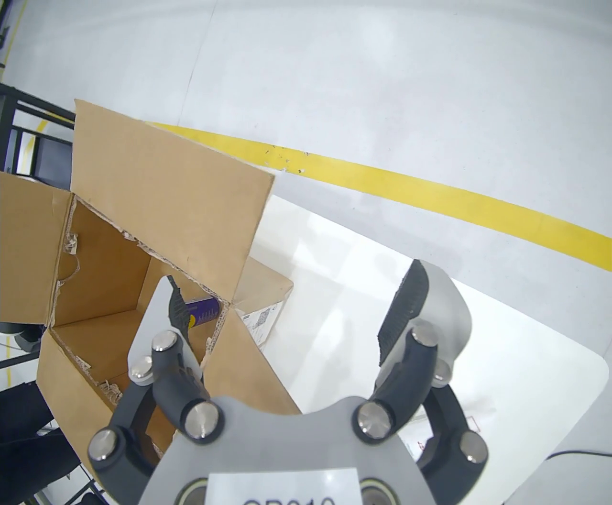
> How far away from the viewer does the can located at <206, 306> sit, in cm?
Close to 36.5 cm.
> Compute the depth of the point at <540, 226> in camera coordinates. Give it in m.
Its depth is about 0.686 m.
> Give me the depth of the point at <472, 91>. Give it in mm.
Roughly 742 mm from the viewpoint.
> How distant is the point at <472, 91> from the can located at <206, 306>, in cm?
About 106.4 cm, straight-line.
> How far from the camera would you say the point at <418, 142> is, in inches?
Estimated at 31.7 in.
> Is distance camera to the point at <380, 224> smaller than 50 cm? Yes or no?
No.
